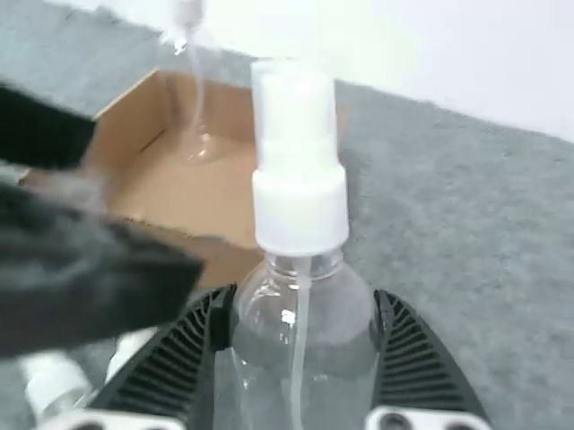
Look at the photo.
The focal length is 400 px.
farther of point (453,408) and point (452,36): point (452,36)
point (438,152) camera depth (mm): 365
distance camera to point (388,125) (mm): 391
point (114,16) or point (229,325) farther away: point (114,16)
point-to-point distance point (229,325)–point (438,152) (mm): 302
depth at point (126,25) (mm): 493
